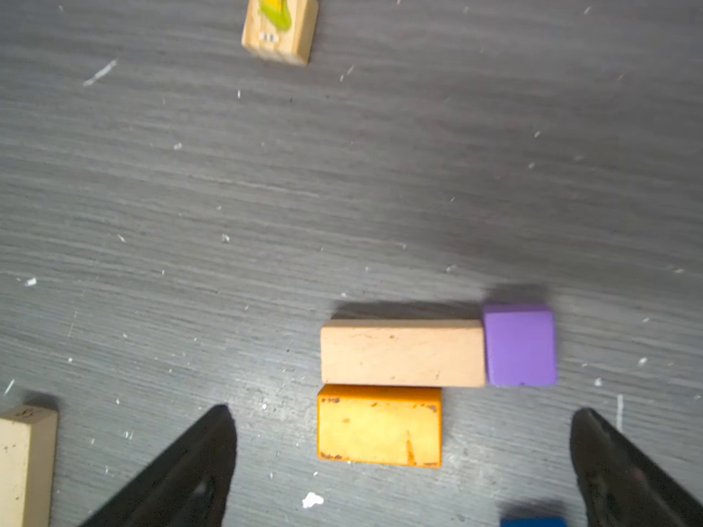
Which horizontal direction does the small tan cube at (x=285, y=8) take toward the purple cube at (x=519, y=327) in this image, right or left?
right
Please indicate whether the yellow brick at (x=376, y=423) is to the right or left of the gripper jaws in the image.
left
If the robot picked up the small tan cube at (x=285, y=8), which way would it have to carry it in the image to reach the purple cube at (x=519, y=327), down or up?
down
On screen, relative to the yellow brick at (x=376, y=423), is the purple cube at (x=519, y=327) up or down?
up
